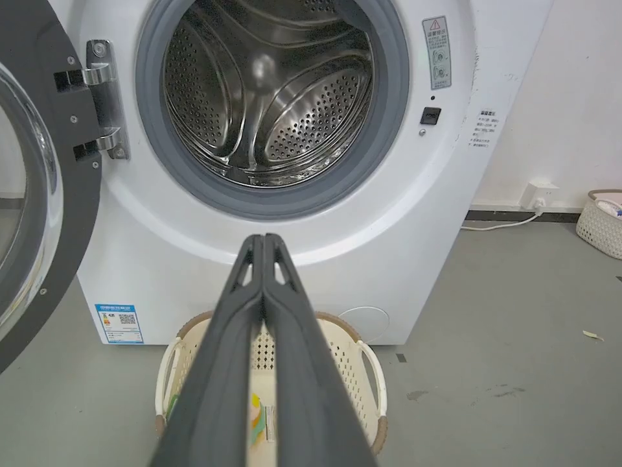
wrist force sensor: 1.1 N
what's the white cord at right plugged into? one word Outlet
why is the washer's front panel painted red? It's not red, it's white.
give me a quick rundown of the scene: A white front-loading washer stands on a grey floor with its door swung open and nothing visible in the drum. A cream basket with a few items in it sits in front, partly hidden by the gripper. Off to the right there's a wall outlet with a plug in it and part of another woven basket.
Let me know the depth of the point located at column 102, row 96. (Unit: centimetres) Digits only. 34.2
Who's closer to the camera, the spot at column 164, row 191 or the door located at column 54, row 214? door located at column 54, row 214
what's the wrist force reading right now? 1.1 N
